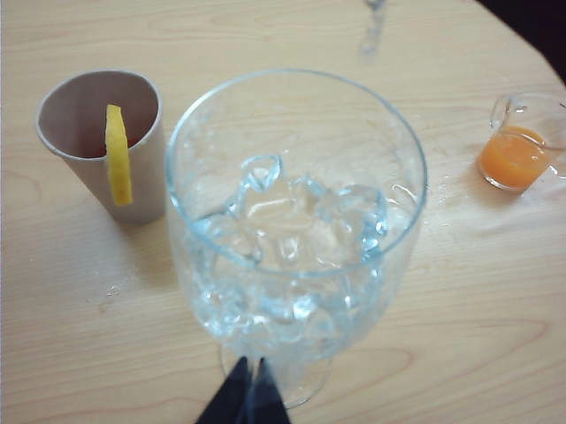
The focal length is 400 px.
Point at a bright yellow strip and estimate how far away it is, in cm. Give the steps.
Position in the image: (117, 155)
Opposite edges: (112, 104), (122, 205)
Apparent size = √((122 − 112)² + (205 − 104)²) = 101 px
Real size ≈ 5.4 cm
Depth = focal length × real size ÷ apparent size = 400 × 5.4 ÷ 101 = 21.4 cm
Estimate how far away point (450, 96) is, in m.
0.40
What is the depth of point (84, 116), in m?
0.28
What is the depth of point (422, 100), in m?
0.40
